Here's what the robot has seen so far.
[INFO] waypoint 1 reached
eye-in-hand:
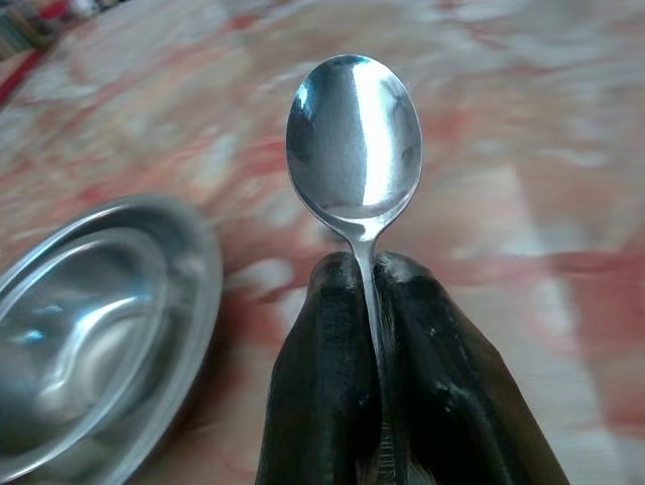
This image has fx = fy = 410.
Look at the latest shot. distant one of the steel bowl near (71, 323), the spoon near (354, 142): the steel bowl
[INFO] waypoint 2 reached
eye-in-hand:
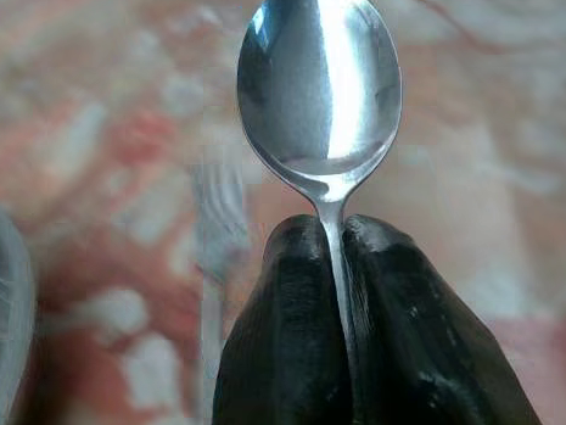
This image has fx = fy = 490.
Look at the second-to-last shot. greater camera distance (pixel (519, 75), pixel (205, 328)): pixel (519, 75)
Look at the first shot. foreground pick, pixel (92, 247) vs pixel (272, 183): pixel (92, 247)
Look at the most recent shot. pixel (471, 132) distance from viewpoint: 20.1 centimeters
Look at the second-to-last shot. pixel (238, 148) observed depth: 31.2 centimeters
